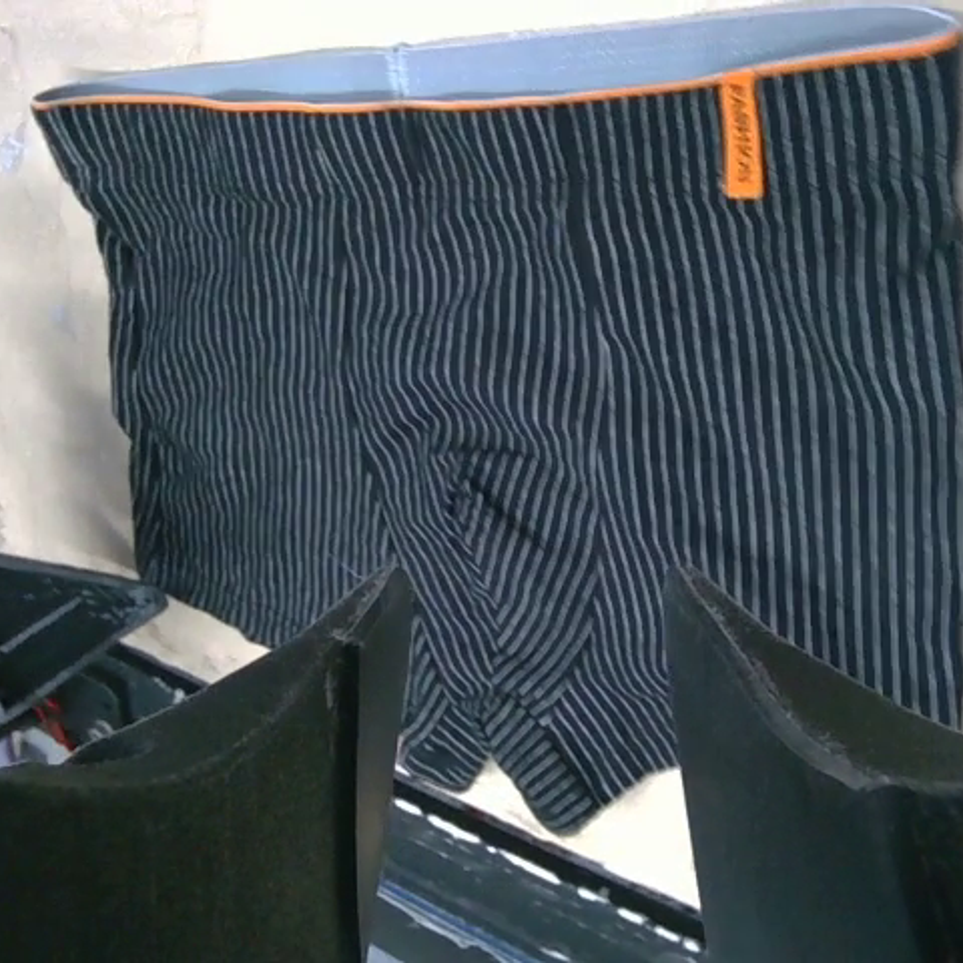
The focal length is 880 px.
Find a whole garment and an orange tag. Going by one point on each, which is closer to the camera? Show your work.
Whole garment: pixel (542, 362), depth ≈ 27.1 cm
Orange tag: pixel (741, 135), depth ≈ 21.3 cm
Compare the depths: 21.3 < 27.1
Answer: orange tag
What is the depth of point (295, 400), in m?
0.326
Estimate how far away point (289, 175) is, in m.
0.286
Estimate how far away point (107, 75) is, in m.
0.313
